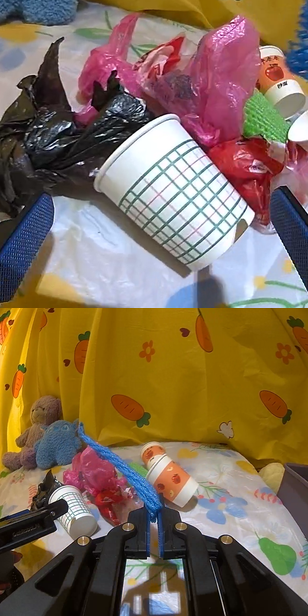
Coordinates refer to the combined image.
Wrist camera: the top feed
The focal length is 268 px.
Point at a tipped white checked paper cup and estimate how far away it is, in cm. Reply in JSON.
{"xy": [177, 189], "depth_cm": 13.1}
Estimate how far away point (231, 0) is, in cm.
44.5
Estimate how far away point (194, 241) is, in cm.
12.5
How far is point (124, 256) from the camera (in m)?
0.145
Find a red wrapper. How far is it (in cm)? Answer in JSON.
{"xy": [247, 168], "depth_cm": 18.1}
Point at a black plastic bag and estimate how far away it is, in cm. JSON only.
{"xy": [51, 133], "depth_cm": 14.2}
